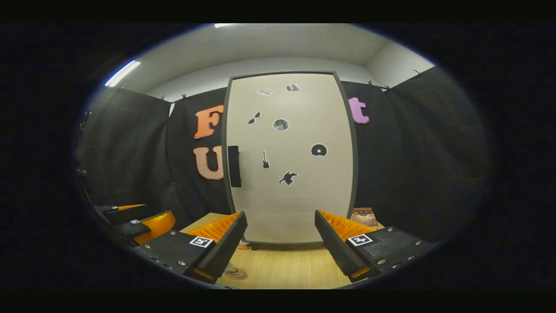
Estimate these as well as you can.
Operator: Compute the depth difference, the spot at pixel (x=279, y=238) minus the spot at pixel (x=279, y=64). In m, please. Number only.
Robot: -0.911
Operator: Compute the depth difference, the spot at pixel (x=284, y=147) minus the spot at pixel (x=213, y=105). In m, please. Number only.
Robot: -0.642
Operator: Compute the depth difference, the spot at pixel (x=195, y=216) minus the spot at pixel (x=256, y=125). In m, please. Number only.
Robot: 0.620
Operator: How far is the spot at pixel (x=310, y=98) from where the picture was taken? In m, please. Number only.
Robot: 0.351
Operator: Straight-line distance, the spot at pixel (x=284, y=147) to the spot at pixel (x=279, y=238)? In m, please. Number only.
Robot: 0.325
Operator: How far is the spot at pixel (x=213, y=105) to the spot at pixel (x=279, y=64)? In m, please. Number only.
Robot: 0.998
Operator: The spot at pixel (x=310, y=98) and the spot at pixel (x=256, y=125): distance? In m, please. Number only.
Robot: 0.177
